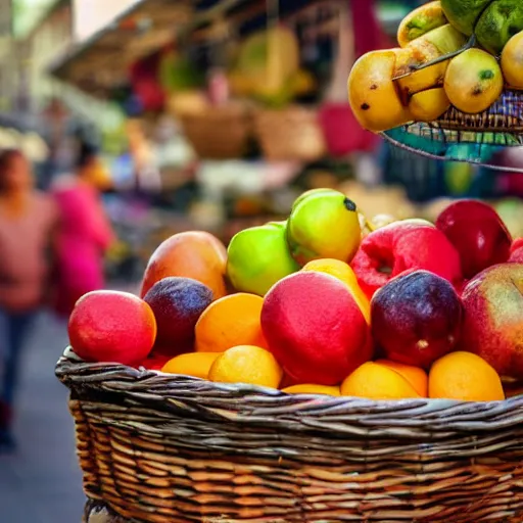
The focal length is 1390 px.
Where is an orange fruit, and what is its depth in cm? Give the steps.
Pixel: (189, 262)
Opposite edges: (147, 264), (226, 259)
Size in the image = sqrt((226 - 147)**2 + (264 - 259)**2) = 79 px
Physical size ~ 6.3 cm
Depth = focal length * physical size / size in the image = 1390 * 6.3 / 79 = 110.8 cm
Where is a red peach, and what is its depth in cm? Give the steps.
Pixel: (315, 328)
Opposite edges: (282, 280), (347, 375)
Size in the image = sqrt((347 - 282)**2 + (375 - 280)**2) = 115 px
Physical size ~ 7.8 cm
Depth = focal length * physical size / size in the image = 1390 * 7.8 / 115 = 94.3 cm
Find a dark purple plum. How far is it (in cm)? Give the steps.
Pixel: (416, 318)
Opposite edges: (398, 362), (434, 274)
Size in the image = sqrt((434 - 398)**2 + (362 - 274)**2) = 95 px
Physical size ~ 6.4 cm
Depth = focal length * physical size / size in the image = 1390 * 6.4 / 95 = 93.6 cm
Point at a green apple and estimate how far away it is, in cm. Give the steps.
Pixel: (323, 227)
Opposite edges: (289, 246), (355, 208)
Size in the image = sqrt((355 - 289)**2 + (246 - 208)**2) = 76 px
Physical size ~ 5.9 cm
Depth = focal length * physical size / size in the image = 1390 * 5.9 / 76 = 107.9 cm
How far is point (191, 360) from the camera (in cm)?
98.9
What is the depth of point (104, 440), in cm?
95.8
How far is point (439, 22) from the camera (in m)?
1.04
